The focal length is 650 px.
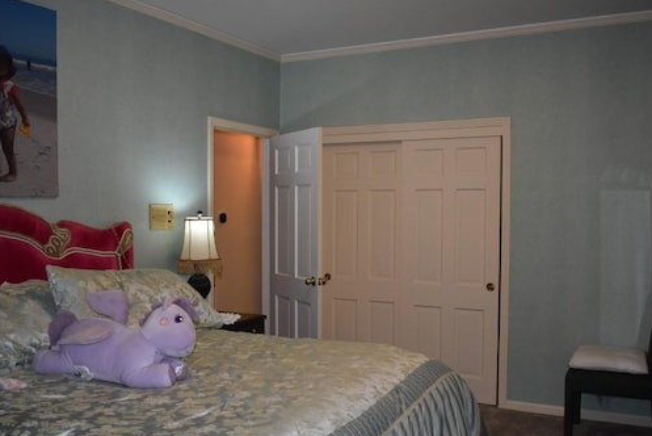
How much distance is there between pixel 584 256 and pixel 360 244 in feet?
5.34

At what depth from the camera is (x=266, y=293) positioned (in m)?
5.08

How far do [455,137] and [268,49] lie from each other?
5.11 ft

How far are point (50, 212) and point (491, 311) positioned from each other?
2.94 m

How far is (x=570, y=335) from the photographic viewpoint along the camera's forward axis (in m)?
4.30

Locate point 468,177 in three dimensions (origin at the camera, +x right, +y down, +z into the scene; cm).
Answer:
(102, -28, 462)

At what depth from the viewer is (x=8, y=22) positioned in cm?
307

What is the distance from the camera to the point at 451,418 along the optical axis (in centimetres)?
265

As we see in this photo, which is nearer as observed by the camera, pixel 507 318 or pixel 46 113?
pixel 46 113

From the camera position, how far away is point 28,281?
284 cm

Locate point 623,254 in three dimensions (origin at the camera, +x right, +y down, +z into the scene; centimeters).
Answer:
(190, 23, 416)

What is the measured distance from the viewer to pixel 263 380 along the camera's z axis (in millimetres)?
2326

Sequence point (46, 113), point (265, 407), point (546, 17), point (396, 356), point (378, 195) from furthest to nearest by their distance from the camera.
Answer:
1. point (378, 195)
2. point (546, 17)
3. point (46, 113)
4. point (396, 356)
5. point (265, 407)

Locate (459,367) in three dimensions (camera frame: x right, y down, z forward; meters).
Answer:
(0.97, 1.08, 4.67)

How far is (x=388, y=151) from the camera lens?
4941mm

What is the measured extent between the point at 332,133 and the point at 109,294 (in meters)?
2.78

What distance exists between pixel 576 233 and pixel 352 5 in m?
2.06

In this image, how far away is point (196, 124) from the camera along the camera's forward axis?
14.0 ft

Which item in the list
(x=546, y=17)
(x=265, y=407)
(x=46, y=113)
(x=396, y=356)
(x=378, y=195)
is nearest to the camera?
(x=265, y=407)

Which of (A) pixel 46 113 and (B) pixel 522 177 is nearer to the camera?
(A) pixel 46 113

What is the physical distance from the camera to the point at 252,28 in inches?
171

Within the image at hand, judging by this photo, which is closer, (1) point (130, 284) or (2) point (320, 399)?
(2) point (320, 399)

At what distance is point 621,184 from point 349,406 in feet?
9.35
